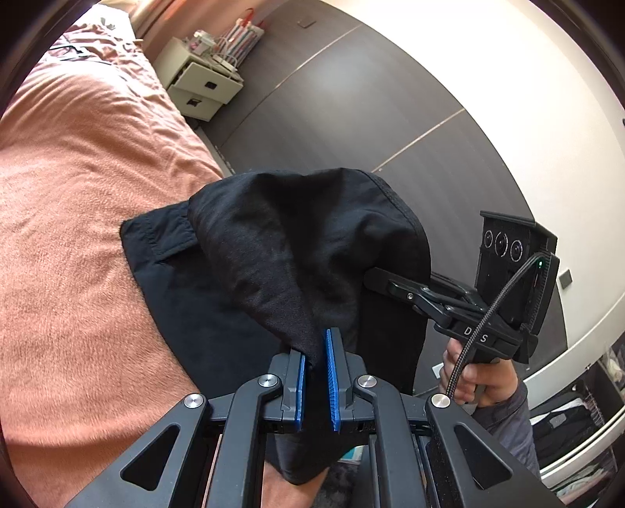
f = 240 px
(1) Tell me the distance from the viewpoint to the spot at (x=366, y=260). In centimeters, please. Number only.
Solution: 14.3
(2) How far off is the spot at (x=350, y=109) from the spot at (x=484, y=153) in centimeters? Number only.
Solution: 64.5
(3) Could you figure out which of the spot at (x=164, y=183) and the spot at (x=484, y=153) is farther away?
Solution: spot at (x=484, y=153)
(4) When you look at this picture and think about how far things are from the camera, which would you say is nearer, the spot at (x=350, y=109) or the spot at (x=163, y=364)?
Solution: spot at (x=163, y=364)
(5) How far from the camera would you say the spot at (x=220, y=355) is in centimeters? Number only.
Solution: 17.1
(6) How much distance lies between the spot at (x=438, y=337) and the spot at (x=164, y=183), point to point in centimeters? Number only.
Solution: 122.8
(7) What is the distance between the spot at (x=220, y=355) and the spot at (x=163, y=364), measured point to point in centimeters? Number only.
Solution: 4.8
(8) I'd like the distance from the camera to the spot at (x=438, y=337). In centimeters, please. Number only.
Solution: 105.4
